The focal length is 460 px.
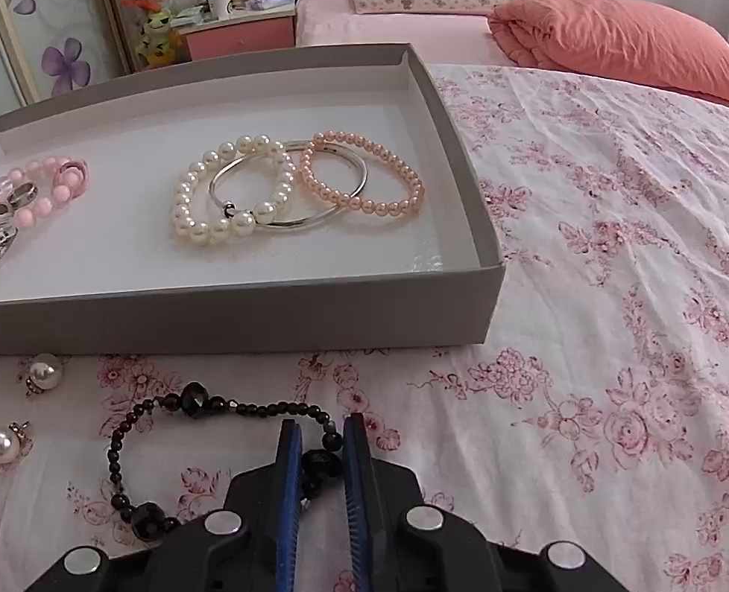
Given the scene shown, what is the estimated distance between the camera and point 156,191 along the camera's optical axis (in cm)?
21.2

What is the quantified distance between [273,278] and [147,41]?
6.717ft

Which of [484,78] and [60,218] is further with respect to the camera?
[484,78]

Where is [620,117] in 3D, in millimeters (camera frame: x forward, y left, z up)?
(272, -183, 127)

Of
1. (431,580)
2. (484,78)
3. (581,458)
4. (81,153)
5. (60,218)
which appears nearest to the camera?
(431,580)

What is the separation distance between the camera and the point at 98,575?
0.180ft

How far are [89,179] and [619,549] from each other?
29.9 centimetres

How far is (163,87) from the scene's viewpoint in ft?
0.873

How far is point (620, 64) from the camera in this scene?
847 mm

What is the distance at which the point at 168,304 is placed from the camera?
123 mm

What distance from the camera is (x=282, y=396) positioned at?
0.450ft

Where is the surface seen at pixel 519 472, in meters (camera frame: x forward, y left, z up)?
(0.119, -0.045, -0.049)

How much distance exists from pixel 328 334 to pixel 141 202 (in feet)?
0.441

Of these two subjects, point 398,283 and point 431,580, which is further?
point 398,283

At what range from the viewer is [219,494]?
0.380 ft

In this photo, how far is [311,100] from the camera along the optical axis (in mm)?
267

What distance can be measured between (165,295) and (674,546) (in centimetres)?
16.7
